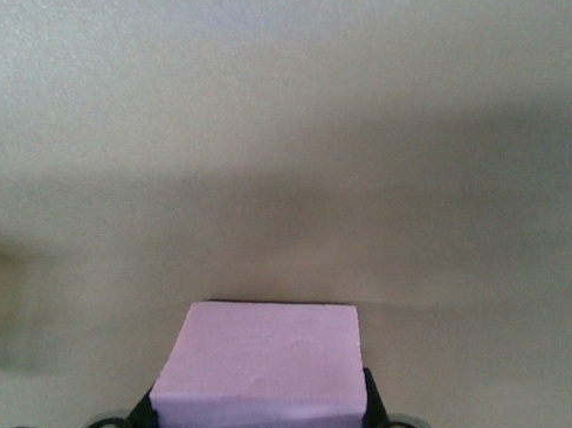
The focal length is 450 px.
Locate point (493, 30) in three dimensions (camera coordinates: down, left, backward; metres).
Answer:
(-0.058, -0.066, -0.144)

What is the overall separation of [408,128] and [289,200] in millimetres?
48

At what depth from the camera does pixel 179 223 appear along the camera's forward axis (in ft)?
0.541

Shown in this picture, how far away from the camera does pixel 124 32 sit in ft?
0.481

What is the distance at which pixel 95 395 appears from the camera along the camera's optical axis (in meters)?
0.189

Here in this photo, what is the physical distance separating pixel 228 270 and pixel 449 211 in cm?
8.4

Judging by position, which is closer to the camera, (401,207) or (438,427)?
(401,207)

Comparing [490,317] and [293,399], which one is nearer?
[293,399]

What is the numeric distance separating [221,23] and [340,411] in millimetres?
120

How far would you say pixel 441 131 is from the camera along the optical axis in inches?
6.04

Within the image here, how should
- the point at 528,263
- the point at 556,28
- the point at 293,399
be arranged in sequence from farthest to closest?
the point at 528,263 > the point at 556,28 > the point at 293,399

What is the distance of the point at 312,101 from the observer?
0.496ft

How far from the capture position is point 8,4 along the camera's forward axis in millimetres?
146

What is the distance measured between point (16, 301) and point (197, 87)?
0.360 ft

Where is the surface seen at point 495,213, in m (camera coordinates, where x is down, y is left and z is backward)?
(0.000, -0.076, -0.161)

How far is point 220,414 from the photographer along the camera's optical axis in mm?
119

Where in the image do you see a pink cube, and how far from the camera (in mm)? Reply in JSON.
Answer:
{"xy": [263, 395], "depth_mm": 119}

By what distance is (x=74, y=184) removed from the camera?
0.531ft
